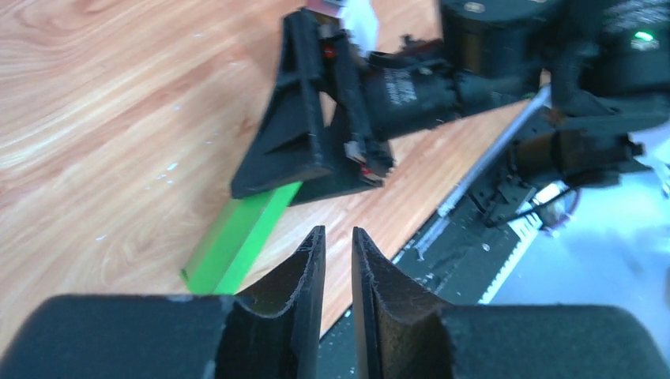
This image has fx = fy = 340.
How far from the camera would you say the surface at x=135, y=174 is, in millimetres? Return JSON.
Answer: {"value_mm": 286}
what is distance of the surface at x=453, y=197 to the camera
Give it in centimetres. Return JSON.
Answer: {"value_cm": 41.5}
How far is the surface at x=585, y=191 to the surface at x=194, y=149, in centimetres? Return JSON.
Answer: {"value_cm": 54.1}
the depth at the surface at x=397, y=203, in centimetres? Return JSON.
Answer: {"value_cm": 38.3}
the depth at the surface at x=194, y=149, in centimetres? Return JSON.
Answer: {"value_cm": 30.7}
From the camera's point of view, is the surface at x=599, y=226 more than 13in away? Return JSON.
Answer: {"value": true}
